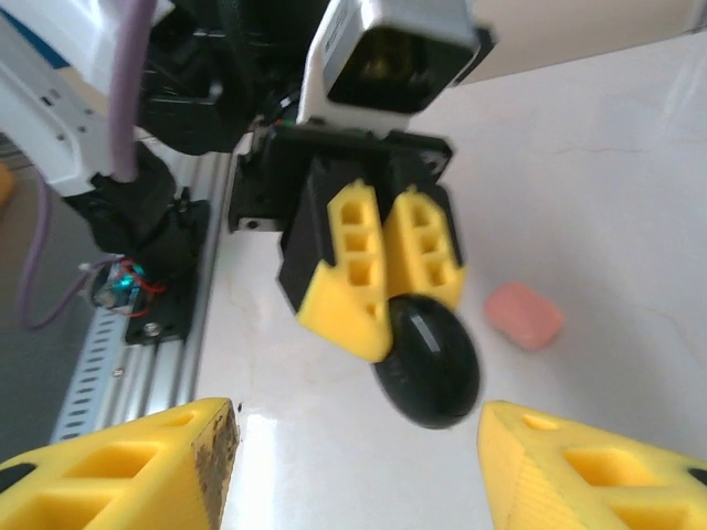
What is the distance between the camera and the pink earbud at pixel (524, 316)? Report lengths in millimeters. 352 mm
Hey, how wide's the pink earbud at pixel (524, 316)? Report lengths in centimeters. 6.0 cm
